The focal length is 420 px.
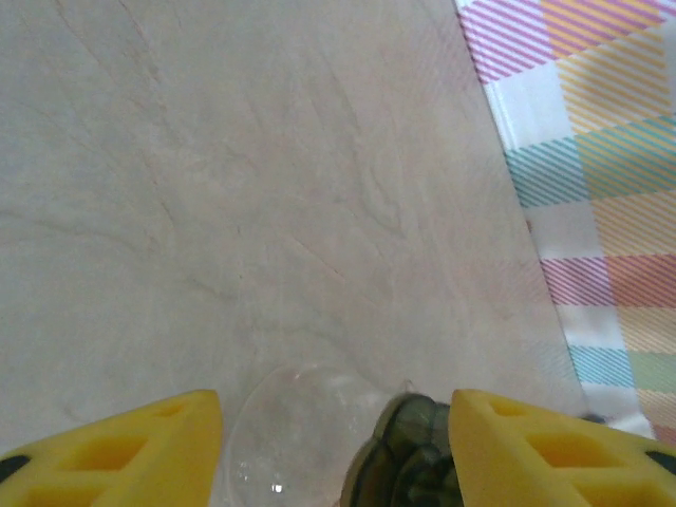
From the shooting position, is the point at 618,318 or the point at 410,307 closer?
the point at 410,307

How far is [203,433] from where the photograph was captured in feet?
0.27

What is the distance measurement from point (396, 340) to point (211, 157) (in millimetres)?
212

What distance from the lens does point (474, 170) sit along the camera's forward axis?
46.0cm

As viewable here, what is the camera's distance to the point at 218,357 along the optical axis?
9.25 inches

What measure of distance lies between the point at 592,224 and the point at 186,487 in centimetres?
57.4

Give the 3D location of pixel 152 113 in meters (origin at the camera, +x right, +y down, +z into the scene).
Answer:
(-0.093, -0.073, 0.213)

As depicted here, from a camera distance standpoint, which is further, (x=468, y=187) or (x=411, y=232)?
(x=468, y=187)

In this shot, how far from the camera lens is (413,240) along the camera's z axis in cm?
37.3

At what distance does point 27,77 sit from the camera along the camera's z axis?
0.579 feet

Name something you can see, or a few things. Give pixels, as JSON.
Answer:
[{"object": "green dripper", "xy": [412, 465]}]

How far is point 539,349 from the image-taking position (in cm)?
57.9

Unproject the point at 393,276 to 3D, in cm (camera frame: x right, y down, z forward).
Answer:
(5.2, 1.8, 35.1)

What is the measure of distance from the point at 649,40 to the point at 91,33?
0.46 metres

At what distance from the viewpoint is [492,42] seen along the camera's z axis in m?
0.45

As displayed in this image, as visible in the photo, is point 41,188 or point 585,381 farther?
point 585,381

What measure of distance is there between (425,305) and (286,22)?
0.26m

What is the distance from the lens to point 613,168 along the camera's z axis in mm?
464
